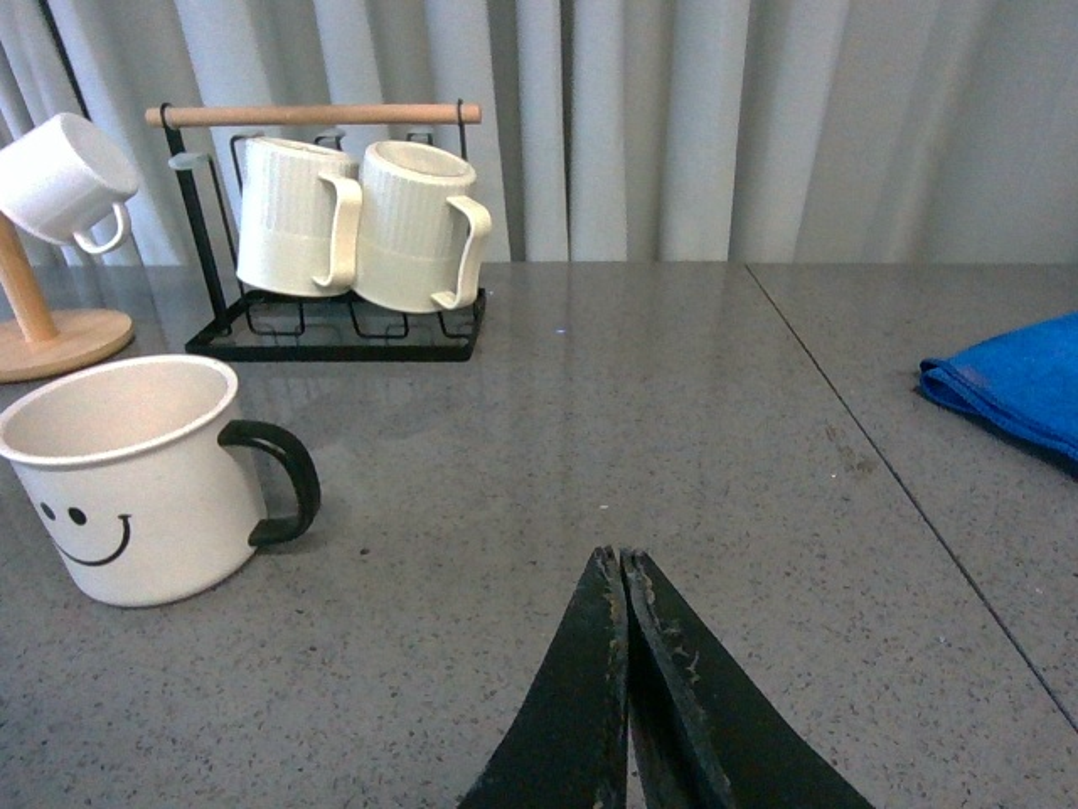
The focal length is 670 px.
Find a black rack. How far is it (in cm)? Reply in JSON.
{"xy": [266, 327], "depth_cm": 59.2}
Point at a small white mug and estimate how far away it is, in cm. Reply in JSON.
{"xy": [300, 189], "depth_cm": 45.6}
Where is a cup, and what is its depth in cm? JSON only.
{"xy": [132, 464], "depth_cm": 26.3}
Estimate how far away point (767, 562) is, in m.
0.329
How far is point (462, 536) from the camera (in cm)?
34.9
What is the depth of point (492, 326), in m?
0.595
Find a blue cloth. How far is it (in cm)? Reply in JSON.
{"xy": [1016, 380], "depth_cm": 43.9}
